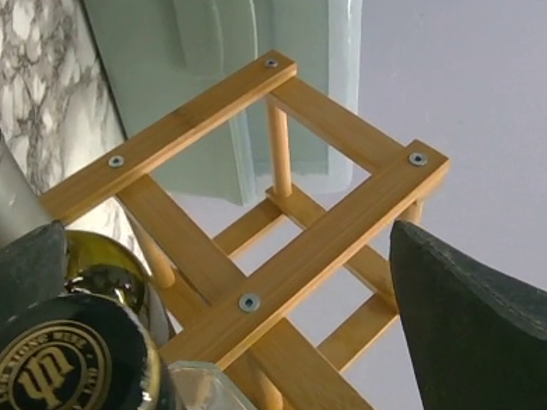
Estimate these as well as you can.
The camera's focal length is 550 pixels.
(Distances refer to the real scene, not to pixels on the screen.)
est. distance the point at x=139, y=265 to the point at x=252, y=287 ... 6 cm
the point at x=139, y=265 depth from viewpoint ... 25 cm
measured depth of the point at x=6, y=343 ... 8 cm
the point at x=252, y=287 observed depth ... 22 cm
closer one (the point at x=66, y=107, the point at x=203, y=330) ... The point at x=203, y=330
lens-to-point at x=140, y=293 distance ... 24 cm
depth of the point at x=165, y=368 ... 9 cm
